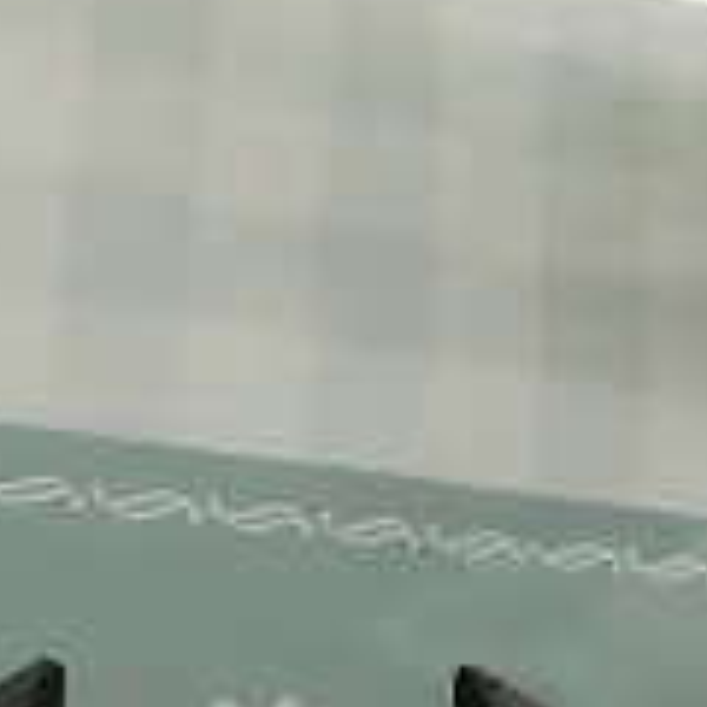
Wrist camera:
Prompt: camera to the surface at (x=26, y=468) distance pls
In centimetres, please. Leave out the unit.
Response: 39.4

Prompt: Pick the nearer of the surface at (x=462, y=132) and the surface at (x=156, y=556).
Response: surface at (x=156, y=556)

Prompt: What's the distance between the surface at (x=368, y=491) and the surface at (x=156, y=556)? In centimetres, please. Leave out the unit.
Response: 6.9

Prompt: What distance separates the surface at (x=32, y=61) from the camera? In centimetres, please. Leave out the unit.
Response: 42.9

